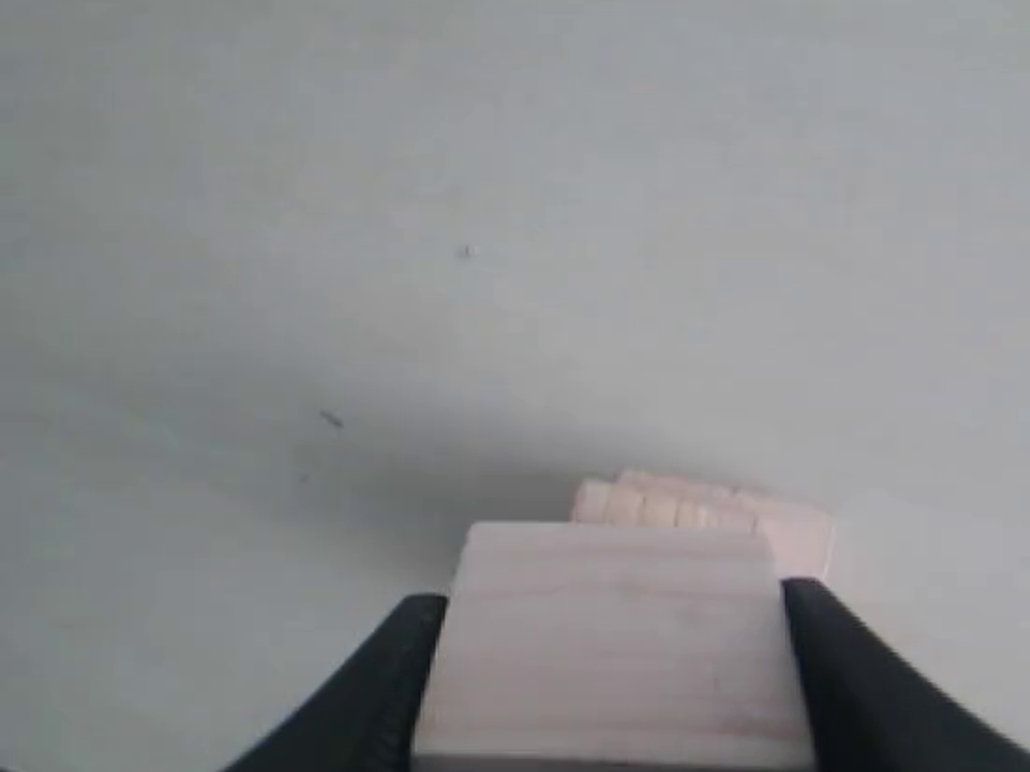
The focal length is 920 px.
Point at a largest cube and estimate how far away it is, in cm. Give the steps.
Location: (612, 735)
Opposite edges: (423, 705), (802, 705)
Size in pixels = 802 - 423 = 379 px
Real size ~ 4.2 cm
Depth = focal length * real size / size in pixels = 920 * 4.2 / 379 = 10.2 cm
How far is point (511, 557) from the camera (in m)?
0.12
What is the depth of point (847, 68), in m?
0.43
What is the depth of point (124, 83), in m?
0.52
